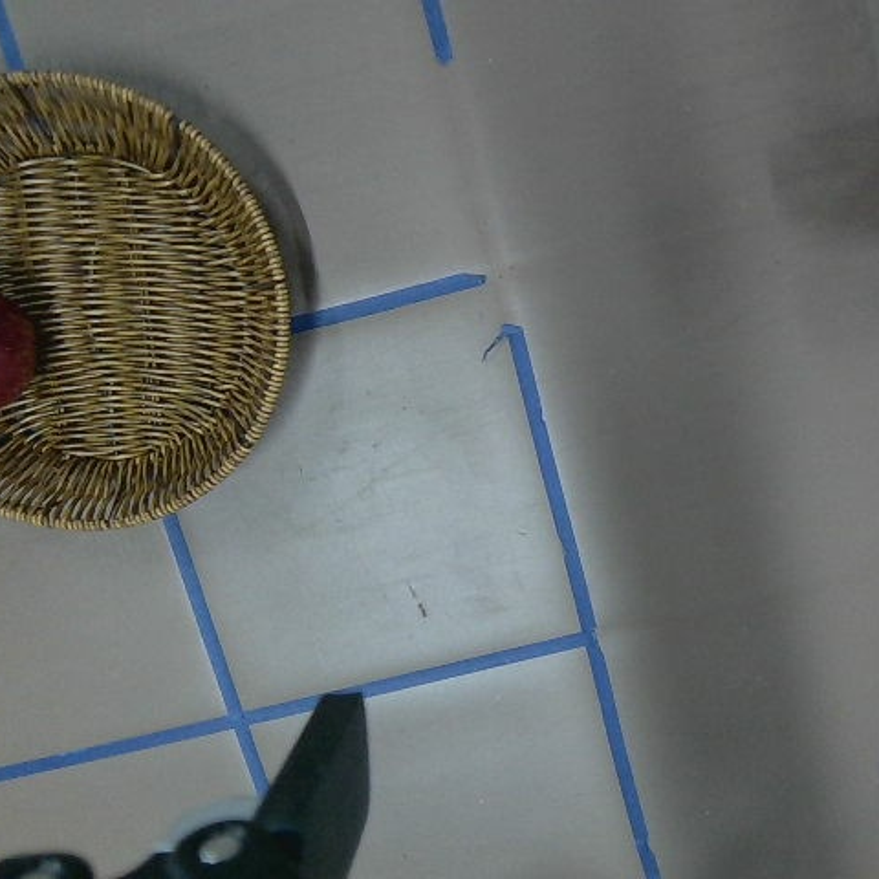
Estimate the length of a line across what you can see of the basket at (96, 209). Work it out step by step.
Real size ≈ 24.0 cm
Edges: (118, 86), (118, 526)
Apparent size = 526 - 86 = 440 px
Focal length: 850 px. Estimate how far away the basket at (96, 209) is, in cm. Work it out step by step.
Depth = focal length × real size / apparent size = 850 × 24.0 / 440 = 46.4 cm
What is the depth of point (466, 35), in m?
0.473
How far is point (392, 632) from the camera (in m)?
0.538
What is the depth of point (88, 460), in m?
0.511
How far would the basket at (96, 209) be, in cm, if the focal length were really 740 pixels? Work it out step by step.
Depth = focal length × real size / apparent size = 740 × 24.0 / 440 = 40.4 cm
